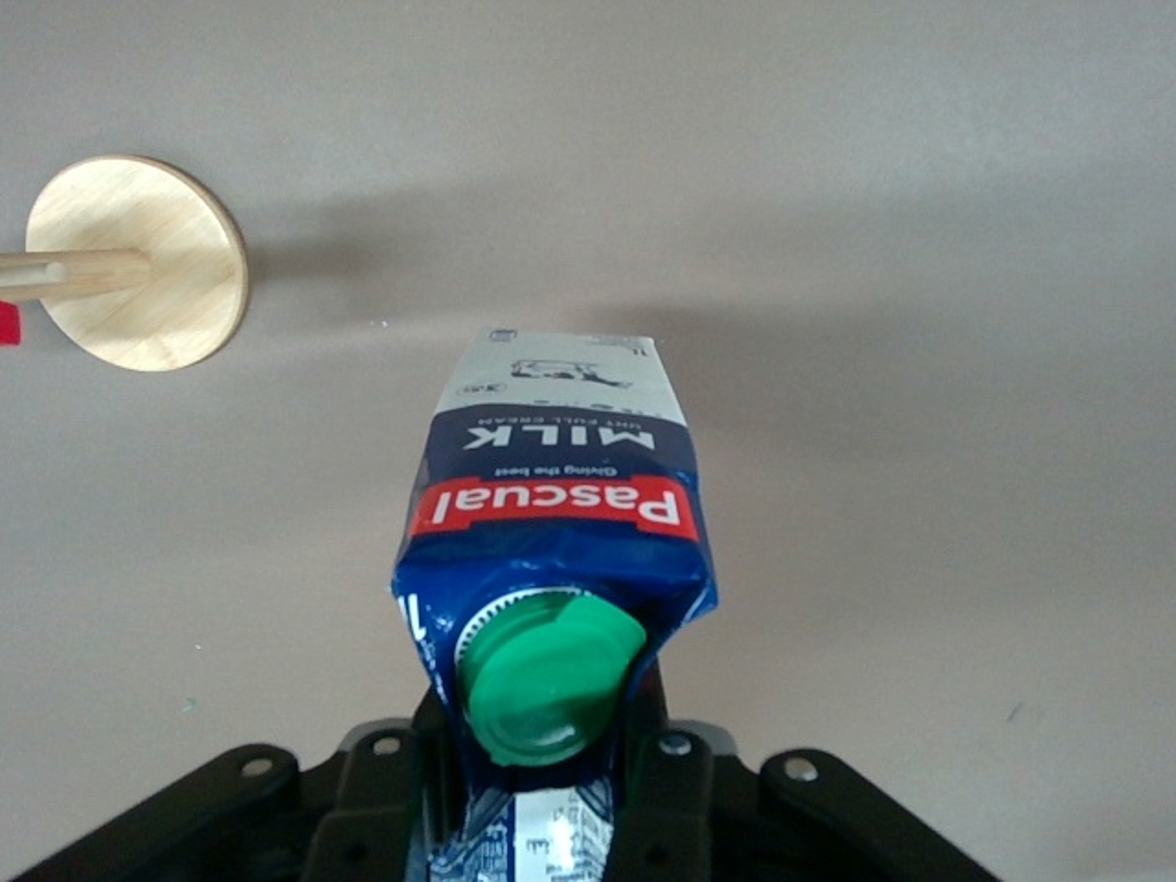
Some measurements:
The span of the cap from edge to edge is 27 millimeters.
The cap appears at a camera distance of 118 millimeters.
